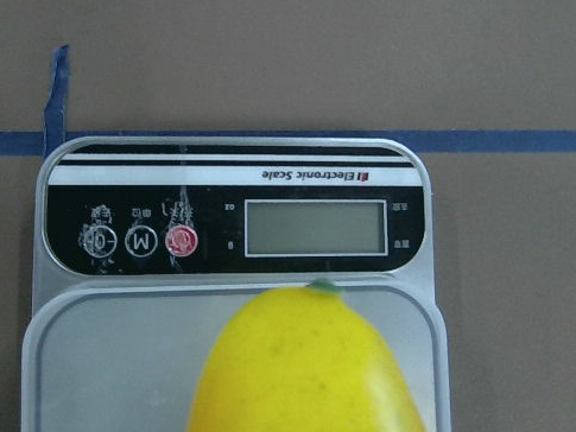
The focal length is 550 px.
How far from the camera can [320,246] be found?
205 millimetres

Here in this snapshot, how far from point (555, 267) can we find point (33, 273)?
21.0 cm

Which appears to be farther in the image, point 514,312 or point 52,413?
point 514,312

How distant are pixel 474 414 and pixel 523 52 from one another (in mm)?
156

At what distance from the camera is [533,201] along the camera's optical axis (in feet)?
0.798

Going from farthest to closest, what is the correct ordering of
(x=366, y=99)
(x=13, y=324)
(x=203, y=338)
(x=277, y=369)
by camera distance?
(x=366, y=99) > (x=13, y=324) > (x=203, y=338) > (x=277, y=369)

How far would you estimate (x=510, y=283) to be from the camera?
0.240 metres

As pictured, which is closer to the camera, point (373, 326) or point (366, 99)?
point (373, 326)

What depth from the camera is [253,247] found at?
0.201m

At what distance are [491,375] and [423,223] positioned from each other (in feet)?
0.246

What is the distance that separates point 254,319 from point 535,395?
0.447 ft

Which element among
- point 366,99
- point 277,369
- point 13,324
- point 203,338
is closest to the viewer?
point 277,369

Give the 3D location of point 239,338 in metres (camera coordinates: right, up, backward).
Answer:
(-0.015, -0.039, -0.174)

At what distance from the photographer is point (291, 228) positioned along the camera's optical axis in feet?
0.667

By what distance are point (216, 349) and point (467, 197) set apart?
4.96 inches

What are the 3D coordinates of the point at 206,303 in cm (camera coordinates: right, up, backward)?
(-2.8, -2.9, -18.5)

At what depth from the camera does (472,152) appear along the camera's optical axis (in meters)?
0.240

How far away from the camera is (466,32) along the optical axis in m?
0.243

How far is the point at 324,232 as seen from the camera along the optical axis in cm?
20.5

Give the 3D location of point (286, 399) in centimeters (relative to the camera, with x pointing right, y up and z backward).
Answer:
(0.0, -5.2, -15.6)

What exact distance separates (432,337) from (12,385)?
0.518ft

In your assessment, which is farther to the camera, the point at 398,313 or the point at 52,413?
the point at 398,313

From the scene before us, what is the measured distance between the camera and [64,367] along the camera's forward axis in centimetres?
17.6
